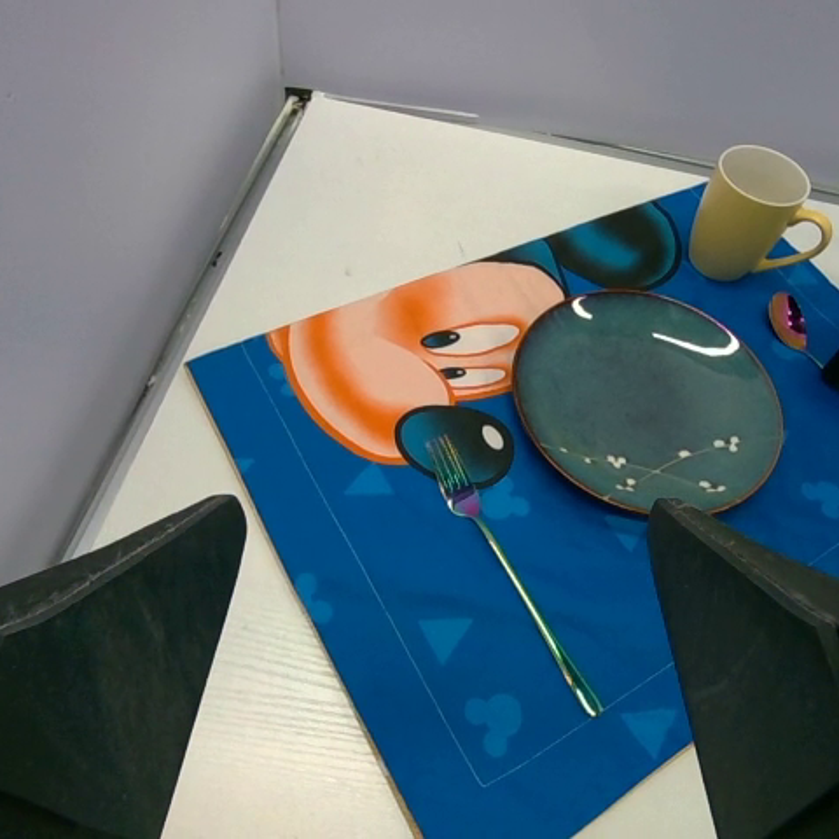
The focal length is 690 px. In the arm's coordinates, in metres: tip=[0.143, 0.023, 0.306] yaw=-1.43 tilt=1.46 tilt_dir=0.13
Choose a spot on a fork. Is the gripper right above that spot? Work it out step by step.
Fork: pixel (514, 575)
Where the gripper would land: (402, 738)
Error right in the image ≈ 0.070 m
Error up in the image ≈ 0.103 m
Image right, in the arm's axes = (cos(yaw), sin(yaw)) = (cos(-1.43), sin(-1.43)) = (0.140, -0.990)
Image up, in the arm's axes = (-sin(yaw), cos(yaw)) = (0.990, 0.140)
Move = error right × image right + error up × image up = 0.070 × (0.140, -0.990) + 0.103 × (0.990, 0.140) = (0.112, -0.055) m
Goal = tip + move = (0.143, 0.023) + (0.112, -0.055) = (0.255, -0.032) m
Distance to move = √(0.112² + (-0.055)²) = 0.125 m
Lined up (within 0.02 m)? 0.125 ≥ 0.02, so no
